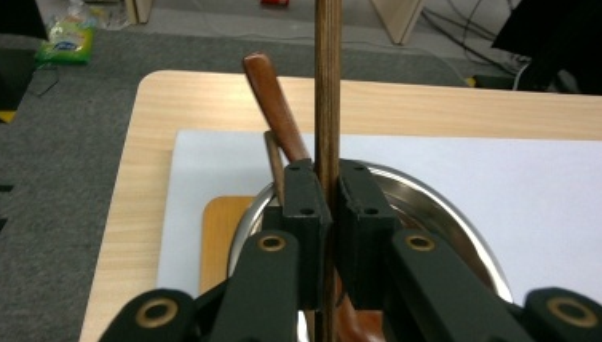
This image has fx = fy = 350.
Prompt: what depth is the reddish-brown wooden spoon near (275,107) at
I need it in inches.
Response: 7.3

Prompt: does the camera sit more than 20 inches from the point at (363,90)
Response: No

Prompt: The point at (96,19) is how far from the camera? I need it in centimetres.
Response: 135.9

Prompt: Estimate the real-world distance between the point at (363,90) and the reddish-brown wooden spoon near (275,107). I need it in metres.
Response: 0.201

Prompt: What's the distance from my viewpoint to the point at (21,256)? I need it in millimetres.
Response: 791

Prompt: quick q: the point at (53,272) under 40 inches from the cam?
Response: Yes

